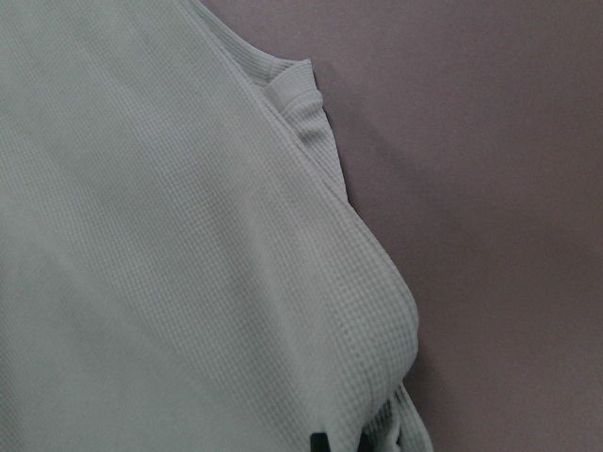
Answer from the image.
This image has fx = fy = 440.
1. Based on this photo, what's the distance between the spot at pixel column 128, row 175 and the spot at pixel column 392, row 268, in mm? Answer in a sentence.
The Euclidean distance from the spot at pixel column 128, row 175 to the spot at pixel column 392, row 268 measures 139 mm.
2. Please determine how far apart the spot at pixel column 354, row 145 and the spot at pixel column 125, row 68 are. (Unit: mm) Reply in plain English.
Straight-line distance, the spot at pixel column 354, row 145 to the spot at pixel column 125, row 68: 129 mm.
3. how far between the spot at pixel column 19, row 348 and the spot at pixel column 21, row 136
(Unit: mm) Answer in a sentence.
The Euclidean distance from the spot at pixel column 19, row 348 to the spot at pixel column 21, row 136 measures 114 mm.
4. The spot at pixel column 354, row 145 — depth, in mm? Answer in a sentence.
The distance between the lens and the spot at pixel column 354, row 145 is 210 mm.
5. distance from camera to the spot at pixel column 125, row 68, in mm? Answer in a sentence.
From where the picture was taken, the spot at pixel column 125, row 68 is about 231 mm away.
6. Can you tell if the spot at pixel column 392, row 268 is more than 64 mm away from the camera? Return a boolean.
true
